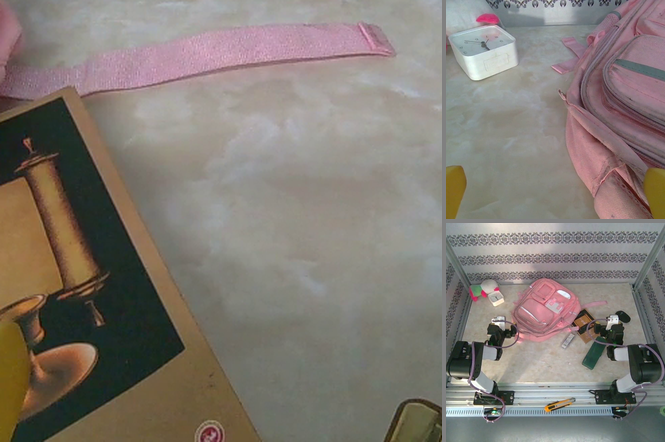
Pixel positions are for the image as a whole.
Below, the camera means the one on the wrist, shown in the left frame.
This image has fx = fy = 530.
1. Which way should I jog the tool to line it up with the book at x=18, y=278, left or right?
Left.
